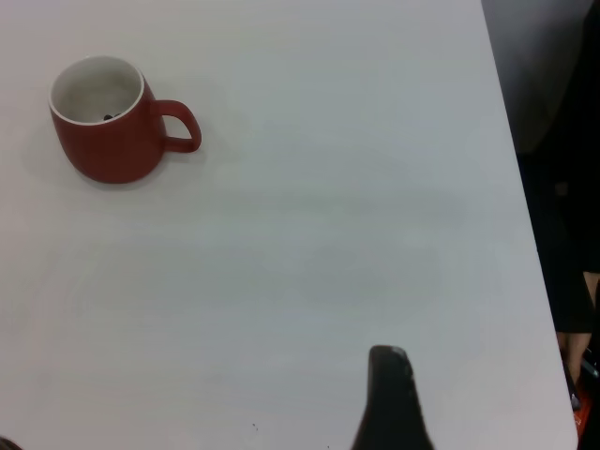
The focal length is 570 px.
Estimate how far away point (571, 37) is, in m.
1.010
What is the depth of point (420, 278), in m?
0.507
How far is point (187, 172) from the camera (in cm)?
55.3
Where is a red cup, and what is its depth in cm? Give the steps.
Pixel: (126, 117)
Edges: (89, 57), (149, 172)
Size in the image = √((149 − 89)² + (172 − 57)²) = 130 px
Actual size ≈ 11.4 cm
Distance from the camera = focal length × actual size ÷ size in the image = 570 × 11.4 ÷ 130 = 50.0 cm
